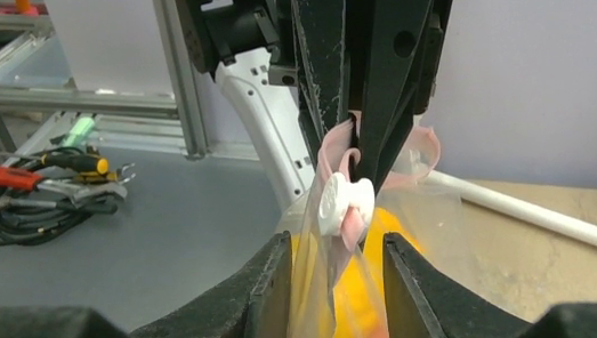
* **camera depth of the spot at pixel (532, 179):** 0.750m
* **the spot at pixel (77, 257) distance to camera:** 0.668m
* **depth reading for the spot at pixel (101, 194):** 0.717m
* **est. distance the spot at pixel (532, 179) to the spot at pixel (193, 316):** 0.774m
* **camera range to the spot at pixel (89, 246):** 0.683m
